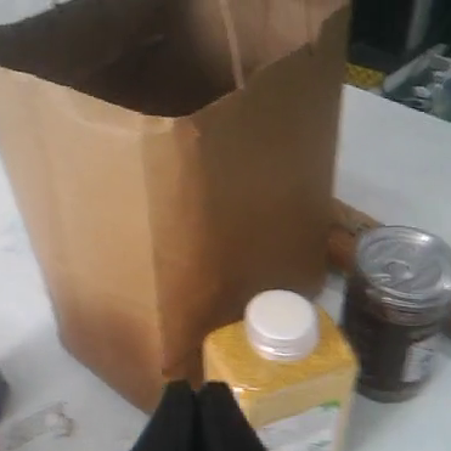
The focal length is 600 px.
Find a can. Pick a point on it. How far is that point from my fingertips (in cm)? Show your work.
Where the fingertips would meet: at (197, 424), depth: about 12.0 cm
Can: at (405, 278), depth: about 41.2 cm
Forward = object depth - fingertip depth = 41.2 - 12.0 = 29.2 cm
Right of the fingertips: about 14.7 cm
Down from the fingertips: about -2.2 cm
Straight-line distance = sqrt(forward^2 + right^2 + down^2) = sqrt(29.2^2 + 14.7^2 + (-2.2)^2) = 32.8 cm
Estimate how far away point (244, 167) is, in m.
0.349
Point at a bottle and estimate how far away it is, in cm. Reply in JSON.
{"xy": [286, 361], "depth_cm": 33.4}
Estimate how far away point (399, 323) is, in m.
0.409
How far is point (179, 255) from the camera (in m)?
0.349
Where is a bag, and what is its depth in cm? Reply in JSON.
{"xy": [173, 185], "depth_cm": 31.0}
